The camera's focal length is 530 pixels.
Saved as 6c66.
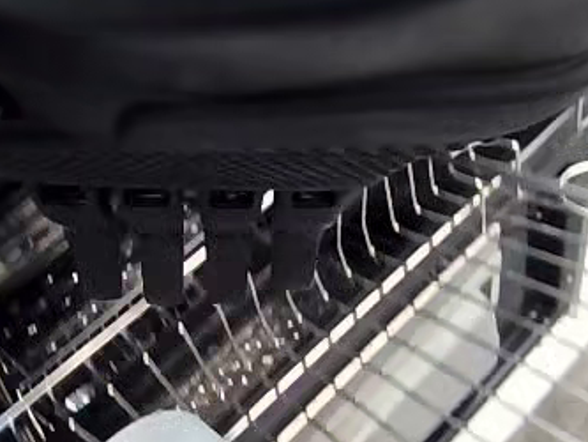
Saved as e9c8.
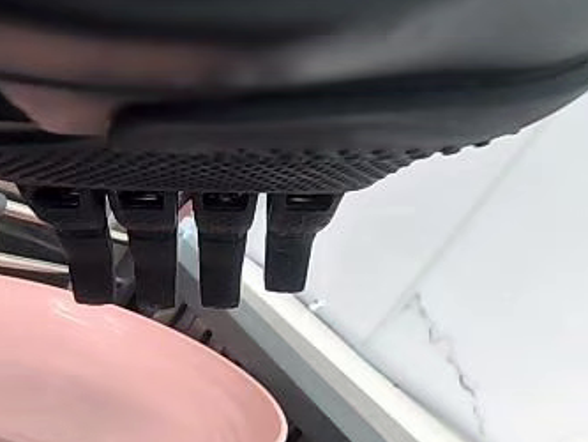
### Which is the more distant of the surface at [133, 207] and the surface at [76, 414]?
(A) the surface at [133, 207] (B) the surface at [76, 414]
B

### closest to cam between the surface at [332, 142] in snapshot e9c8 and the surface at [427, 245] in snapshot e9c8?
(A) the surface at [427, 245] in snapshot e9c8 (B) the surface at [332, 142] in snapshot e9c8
B

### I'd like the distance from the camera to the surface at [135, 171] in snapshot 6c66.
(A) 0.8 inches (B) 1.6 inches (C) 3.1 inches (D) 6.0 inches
C

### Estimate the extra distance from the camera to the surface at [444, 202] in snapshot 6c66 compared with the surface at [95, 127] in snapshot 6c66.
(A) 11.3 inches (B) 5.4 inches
A

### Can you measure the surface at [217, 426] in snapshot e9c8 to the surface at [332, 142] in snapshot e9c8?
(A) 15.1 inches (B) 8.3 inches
B

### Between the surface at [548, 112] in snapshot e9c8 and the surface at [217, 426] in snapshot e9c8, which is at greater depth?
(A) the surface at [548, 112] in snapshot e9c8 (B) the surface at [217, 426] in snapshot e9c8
B

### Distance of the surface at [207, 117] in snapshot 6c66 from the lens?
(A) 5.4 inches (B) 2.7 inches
B

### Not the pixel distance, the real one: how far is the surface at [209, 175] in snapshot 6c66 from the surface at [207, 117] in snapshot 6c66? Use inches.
0.7 inches

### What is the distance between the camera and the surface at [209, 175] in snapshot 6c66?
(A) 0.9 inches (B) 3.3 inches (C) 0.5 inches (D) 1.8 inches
B

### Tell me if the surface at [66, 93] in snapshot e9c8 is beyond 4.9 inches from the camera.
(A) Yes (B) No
B

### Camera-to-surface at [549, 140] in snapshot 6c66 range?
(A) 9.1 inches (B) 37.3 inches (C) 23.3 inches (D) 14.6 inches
D

